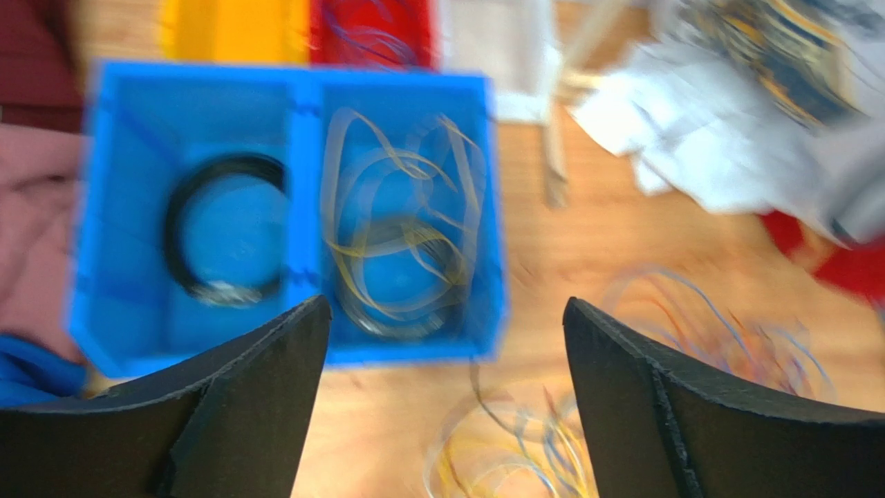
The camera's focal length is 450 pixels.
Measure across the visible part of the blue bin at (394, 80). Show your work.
Physical size ≈ 30.3 cm
Edge pixels: (81, 219), (500, 219)
Size in pixels = 500 − 81 = 419 px
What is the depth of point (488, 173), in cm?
36.2
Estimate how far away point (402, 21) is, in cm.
50.6
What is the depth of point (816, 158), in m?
0.407
